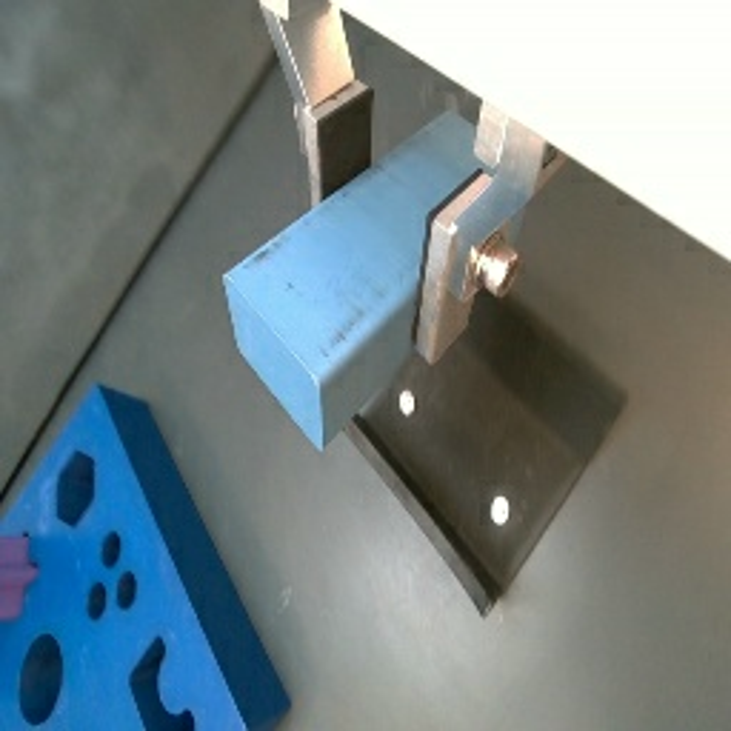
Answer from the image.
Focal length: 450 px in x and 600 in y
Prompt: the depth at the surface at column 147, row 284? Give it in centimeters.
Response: 42.1

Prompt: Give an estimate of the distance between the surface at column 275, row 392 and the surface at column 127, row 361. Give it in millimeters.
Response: 328

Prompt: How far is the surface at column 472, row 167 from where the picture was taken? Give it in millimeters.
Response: 163

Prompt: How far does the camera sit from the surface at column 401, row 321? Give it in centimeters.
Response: 13.4

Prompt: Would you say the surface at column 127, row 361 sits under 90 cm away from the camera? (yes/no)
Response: yes

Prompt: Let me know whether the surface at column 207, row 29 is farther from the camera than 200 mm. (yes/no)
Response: yes

